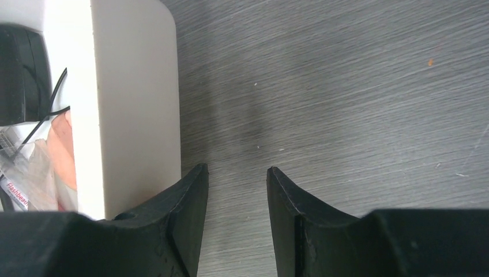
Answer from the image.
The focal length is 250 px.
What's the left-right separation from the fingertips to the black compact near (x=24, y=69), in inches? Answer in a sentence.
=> The arm's lateral step to align the jaws with the black compact near (x=24, y=69) is 5.7 in left.
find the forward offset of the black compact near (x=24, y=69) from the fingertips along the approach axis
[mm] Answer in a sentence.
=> For the fingertips to be even with the black compact near (x=24, y=69), the arm must advance 63 mm.
